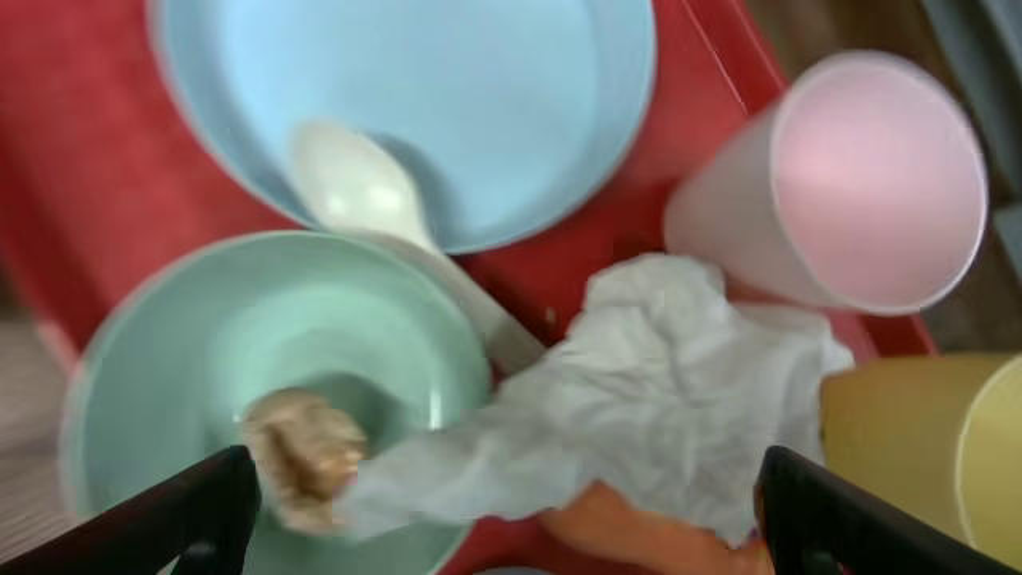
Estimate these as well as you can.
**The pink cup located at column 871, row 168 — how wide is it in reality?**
8.2 centimeters

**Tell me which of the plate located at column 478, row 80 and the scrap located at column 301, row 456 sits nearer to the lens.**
The scrap

